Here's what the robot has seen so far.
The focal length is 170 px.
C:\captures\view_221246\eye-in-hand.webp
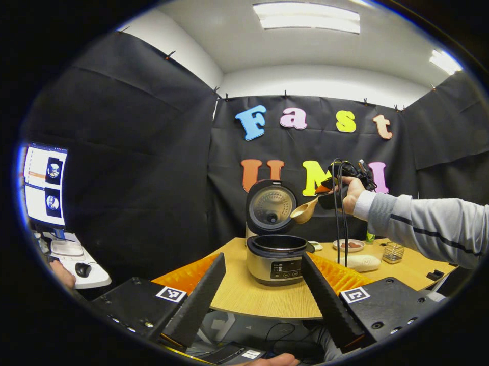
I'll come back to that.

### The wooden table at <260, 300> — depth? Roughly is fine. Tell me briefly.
About 36 centimeters.

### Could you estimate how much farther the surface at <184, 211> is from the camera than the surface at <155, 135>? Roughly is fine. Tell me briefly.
Looks like 22 centimeters.

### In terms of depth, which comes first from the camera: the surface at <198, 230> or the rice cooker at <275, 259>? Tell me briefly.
Going with the rice cooker at <275, 259>.

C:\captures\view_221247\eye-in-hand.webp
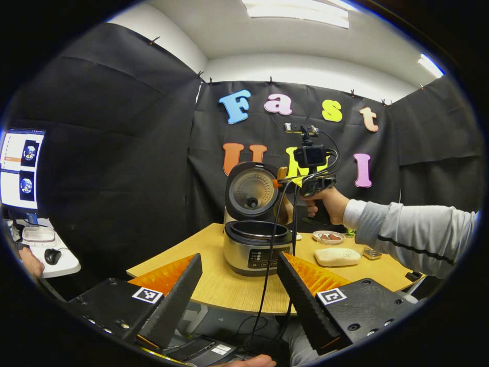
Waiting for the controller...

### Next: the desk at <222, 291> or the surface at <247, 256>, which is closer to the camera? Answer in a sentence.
The nearer one is the desk at <222, 291>.

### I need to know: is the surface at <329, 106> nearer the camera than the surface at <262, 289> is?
No.

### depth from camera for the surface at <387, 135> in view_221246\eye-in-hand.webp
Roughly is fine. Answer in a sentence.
The camera is 100 centimeters from the surface at <387, 135> in view_221246\eye-in-hand.webp.

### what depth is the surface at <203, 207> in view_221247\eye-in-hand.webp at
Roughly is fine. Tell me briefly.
Roughly 122 centimeters.

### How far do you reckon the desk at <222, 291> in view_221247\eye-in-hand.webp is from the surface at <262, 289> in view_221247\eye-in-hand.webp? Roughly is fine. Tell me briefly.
Around 12 centimeters, point to point.

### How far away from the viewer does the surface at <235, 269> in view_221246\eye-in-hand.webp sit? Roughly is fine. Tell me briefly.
59 centimeters from the camera.

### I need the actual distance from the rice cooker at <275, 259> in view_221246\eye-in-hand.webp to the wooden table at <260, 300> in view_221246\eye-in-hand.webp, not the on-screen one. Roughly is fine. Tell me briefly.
Looks like 16 centimeters.

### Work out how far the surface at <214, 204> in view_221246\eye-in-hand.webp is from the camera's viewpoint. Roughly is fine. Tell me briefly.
About 128 centimeters from the camera.

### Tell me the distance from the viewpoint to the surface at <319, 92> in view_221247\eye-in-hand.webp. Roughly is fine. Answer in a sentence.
Its depth is about 115 centimeters.

